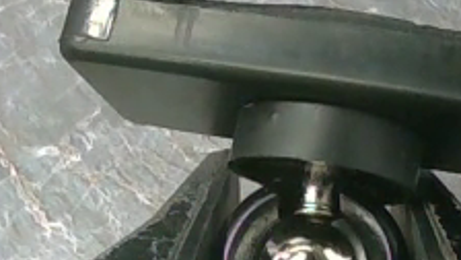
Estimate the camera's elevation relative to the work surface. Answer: 0.280 m
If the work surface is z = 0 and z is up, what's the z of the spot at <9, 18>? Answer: 0.000 m
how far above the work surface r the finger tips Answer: 0.143 m
